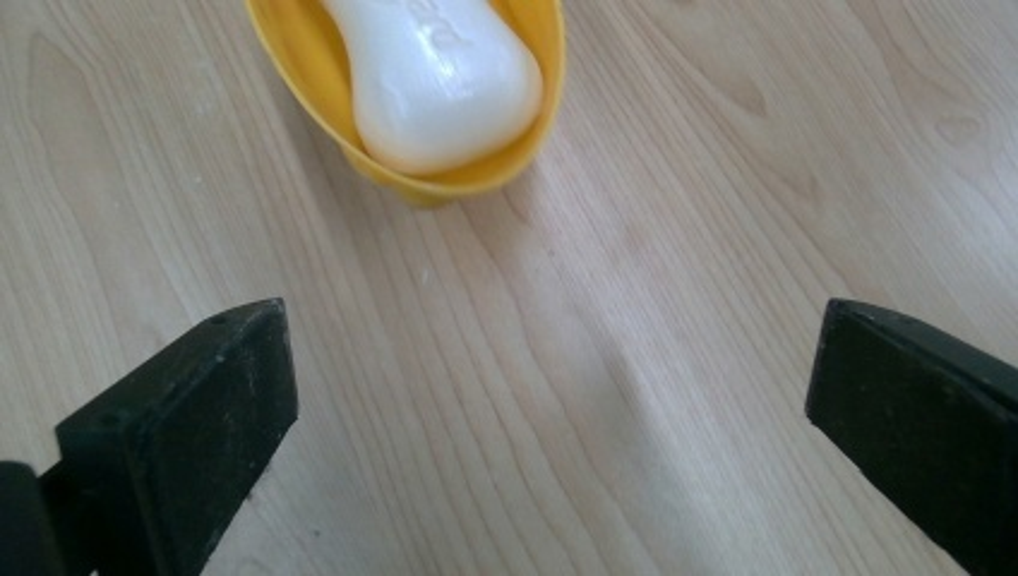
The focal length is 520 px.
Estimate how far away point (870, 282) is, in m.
0.175
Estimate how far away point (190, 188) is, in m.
0.183
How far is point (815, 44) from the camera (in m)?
0.190
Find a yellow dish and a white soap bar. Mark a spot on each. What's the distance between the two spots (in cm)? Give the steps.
Yellow dish: at (298, 32), depth ≈ 14.8 cm
White soap bar: at (442, 66), depth ≈ 12.9 cm
Difference in the image plane ≈ 4.7 cm
Depth difference = 14.8 - 12.9 = 1.9 cm
Total distance = √(difference in the image plane² + depth difference²) = √(4.7² + 1.9²) = 5.1 cm
